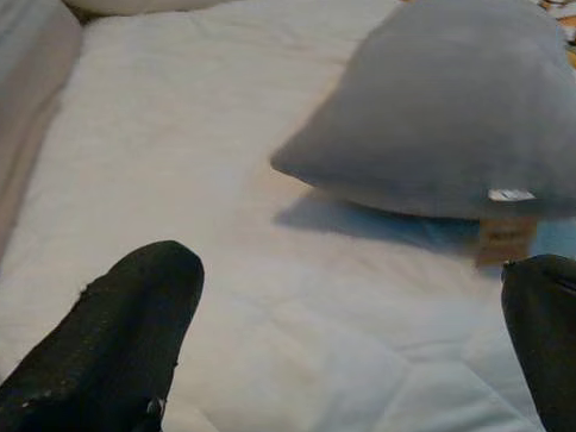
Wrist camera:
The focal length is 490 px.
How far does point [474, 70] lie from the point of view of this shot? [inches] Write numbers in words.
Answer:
Fourteen inches.
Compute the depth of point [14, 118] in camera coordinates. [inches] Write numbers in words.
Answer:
Twenty-six inches.
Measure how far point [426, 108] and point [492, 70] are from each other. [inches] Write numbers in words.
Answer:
Two inches.
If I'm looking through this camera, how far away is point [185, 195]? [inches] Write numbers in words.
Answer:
Twenty inches.
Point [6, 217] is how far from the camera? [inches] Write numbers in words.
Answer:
Twenty inches.
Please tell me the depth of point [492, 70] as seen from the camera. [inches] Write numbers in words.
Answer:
Fourteen inches.
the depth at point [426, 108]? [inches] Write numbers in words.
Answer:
Fourteen inches.
